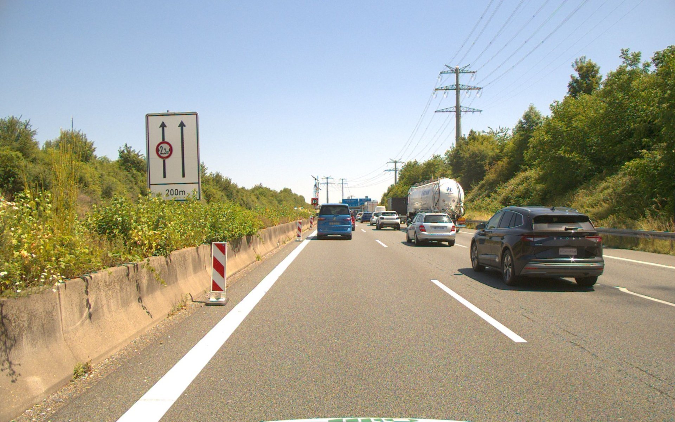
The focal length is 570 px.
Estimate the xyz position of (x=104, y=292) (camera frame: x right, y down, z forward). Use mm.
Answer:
(-2599, 879, 6182)

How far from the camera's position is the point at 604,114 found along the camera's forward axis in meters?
41.4

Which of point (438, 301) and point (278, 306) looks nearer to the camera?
point (278, 306)

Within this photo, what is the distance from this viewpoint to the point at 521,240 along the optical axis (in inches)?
449

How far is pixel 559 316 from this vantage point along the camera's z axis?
8417 millimetres

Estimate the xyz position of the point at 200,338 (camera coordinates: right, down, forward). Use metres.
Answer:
(-1.72, 1.51, 6.89)

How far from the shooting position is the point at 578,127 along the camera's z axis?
41.9 metres

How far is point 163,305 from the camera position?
8.00 meters

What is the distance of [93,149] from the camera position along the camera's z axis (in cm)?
6892

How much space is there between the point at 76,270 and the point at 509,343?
4768 millimetres

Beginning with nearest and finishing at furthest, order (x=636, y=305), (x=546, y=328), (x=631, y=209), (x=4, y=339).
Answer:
1. (x=4, y=339)
2. (x=546, y=328)
3. (x=636, y=305)
4. (x=631, y=209)

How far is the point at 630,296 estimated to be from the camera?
10.2 meters

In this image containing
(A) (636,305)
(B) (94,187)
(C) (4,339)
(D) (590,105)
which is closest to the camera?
(C) (4,339)

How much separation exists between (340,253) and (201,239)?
33.1ft

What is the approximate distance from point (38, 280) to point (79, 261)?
0.42 m

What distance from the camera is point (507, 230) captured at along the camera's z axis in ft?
39.7

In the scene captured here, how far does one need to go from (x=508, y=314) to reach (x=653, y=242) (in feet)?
57.8

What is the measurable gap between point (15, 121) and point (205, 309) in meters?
55.3

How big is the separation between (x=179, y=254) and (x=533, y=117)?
2529 inches

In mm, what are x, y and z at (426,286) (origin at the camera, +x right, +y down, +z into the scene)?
(1723, 1558, 11730)

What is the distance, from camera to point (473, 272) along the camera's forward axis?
46.8ft

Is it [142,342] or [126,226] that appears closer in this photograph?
[142,342]

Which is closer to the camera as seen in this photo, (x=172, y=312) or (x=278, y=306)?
(x=172, y=312)
